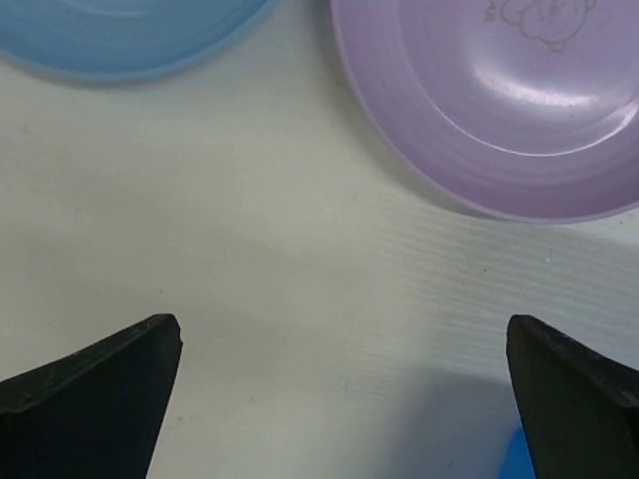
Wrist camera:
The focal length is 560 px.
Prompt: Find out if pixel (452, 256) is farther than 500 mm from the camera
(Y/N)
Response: N.

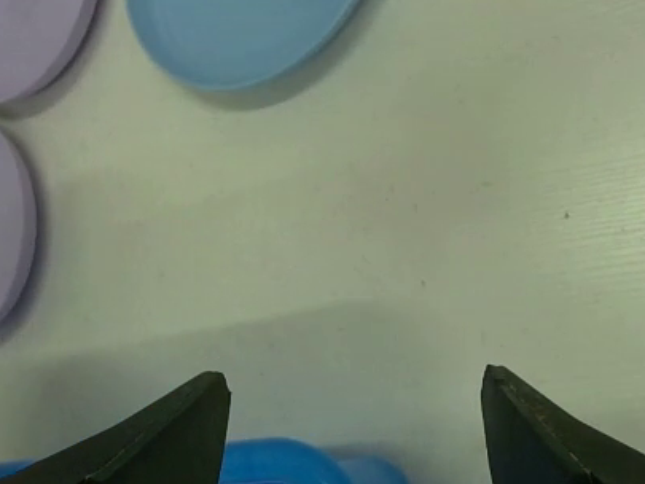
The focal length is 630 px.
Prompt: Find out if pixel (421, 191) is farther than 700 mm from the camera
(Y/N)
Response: N.

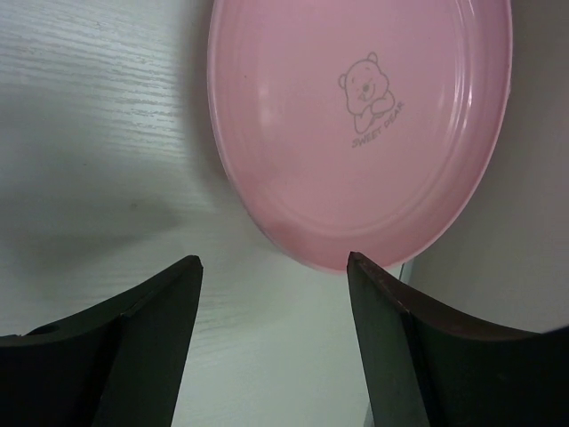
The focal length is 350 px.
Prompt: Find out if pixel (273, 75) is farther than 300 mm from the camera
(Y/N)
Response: N.

